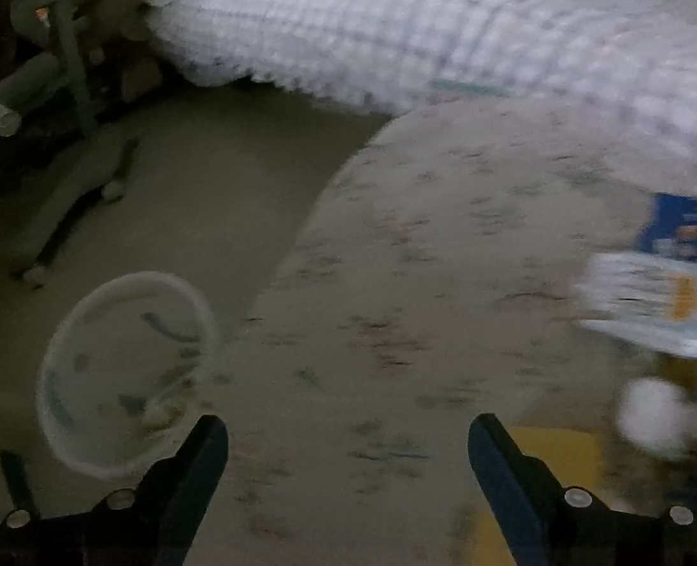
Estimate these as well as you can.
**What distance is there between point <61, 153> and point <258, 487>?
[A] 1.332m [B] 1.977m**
A

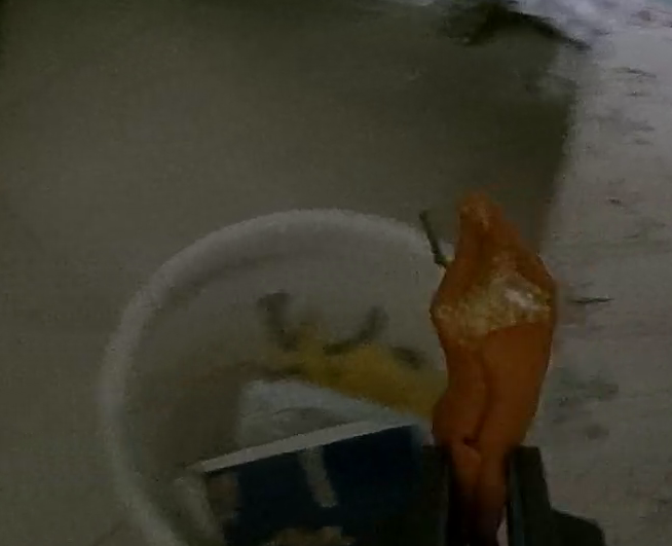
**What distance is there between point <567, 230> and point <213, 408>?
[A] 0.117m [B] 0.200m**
B

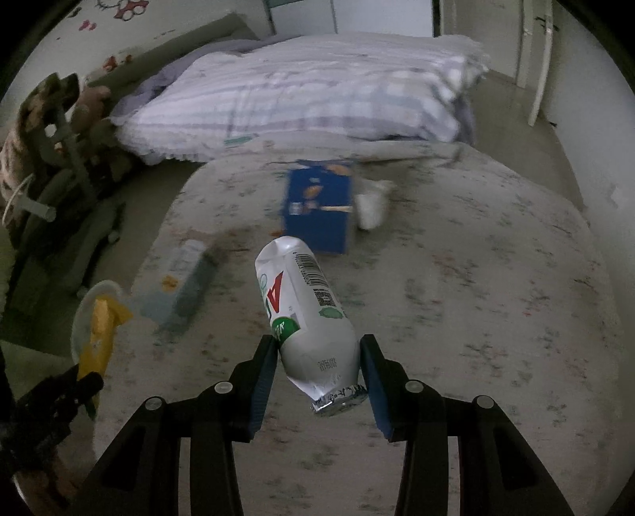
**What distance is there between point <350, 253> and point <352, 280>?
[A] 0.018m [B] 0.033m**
B

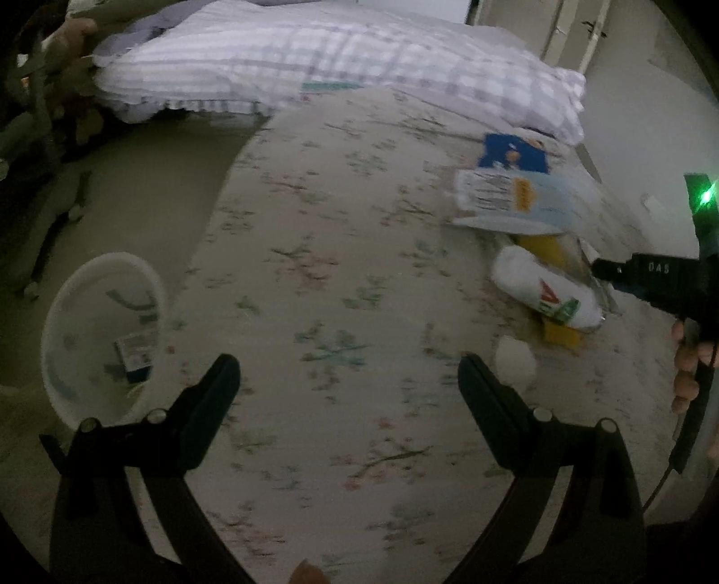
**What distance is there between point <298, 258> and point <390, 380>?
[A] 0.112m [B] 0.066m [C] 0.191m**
A

